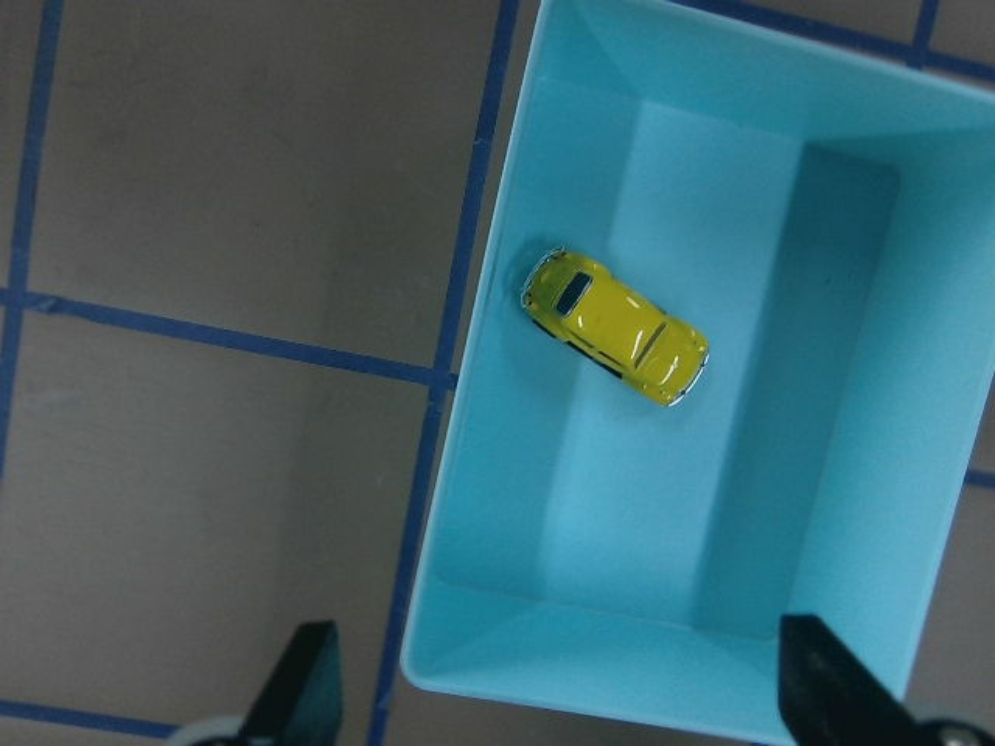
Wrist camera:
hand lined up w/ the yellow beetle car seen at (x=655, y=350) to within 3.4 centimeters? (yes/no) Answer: No.
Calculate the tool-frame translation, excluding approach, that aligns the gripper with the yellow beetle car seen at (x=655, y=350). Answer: Right: 7.0 centimeters, up: 4.5 centimeters.
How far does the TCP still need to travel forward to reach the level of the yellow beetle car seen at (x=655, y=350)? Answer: Around 23.1 centimeters.
